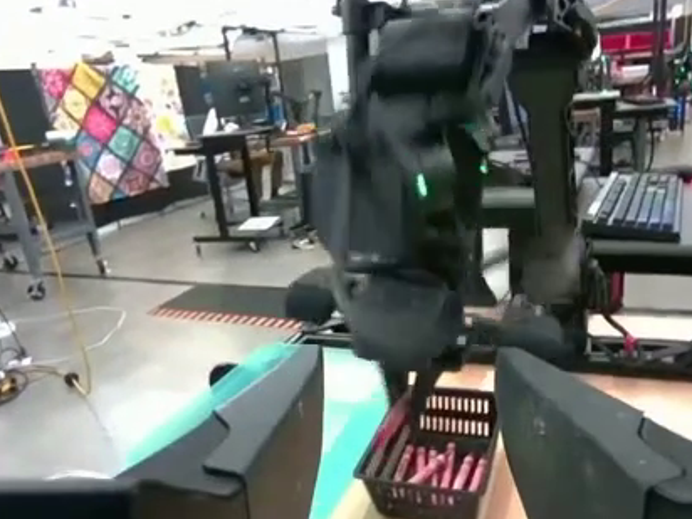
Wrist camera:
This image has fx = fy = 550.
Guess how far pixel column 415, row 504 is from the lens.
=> Approx. 0.45 meters.
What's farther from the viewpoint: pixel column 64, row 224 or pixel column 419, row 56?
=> Pixel column 64, row 224.
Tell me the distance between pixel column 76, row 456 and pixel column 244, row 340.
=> Approx. 1.01 meters.
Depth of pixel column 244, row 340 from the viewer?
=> Approx. 2.91 meters.
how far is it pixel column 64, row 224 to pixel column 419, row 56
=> Approx. 4.88 meters.
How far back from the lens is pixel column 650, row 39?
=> Approx. 4.20 meters.
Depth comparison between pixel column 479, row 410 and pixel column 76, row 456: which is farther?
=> Pixel column 76, row 456.
